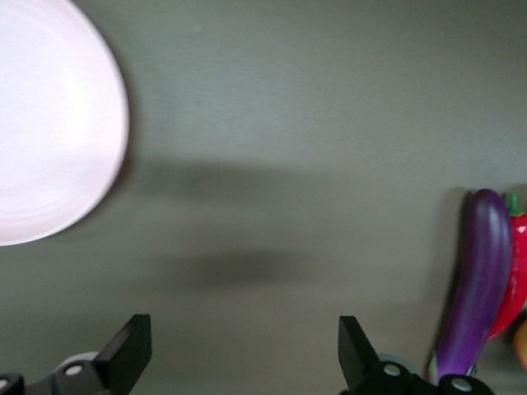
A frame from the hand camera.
Which way must the camera pan, left or right, for the round pale pink plastic plate at (64, 109) to arrive at the middle of the frame?
A: right
B: left
Answer: B
For someone looking through this camera's viewfinder, is the eggplant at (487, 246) on their right or left?
A: left
B: right
Answer: B
To push the eggplant aside, should the gripper travel along the right or left part of the frame?
A: right
B: left
Answer: A
